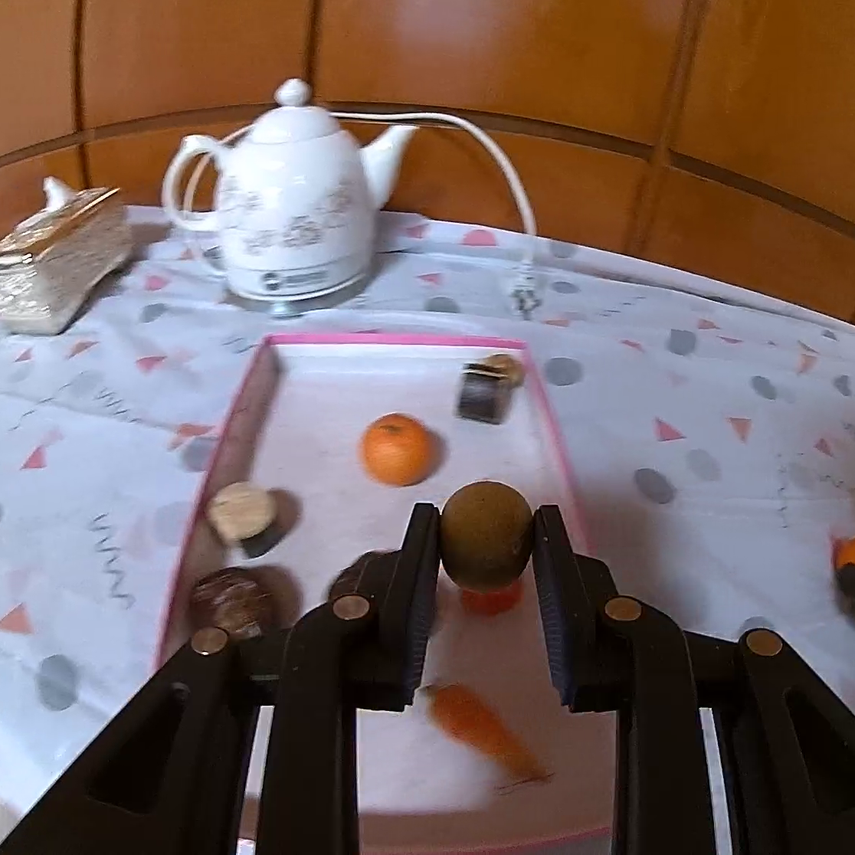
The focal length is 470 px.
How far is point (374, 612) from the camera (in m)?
0.072
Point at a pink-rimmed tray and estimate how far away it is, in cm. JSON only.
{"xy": [310, 393], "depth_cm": 30.7}
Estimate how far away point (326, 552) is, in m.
0.219
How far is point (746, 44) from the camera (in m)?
0.342
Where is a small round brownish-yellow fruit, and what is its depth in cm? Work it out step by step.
Location: (485, 517)
Edge pixels: (486, 480), (486, 592)
Apparent size = 592 - 480 = 112 px
Actual size ≈ 2.8 cm
Distance from the camera = focal length · actual size / apparent size = 470 · 2.8 / 112 = 11.8 cm
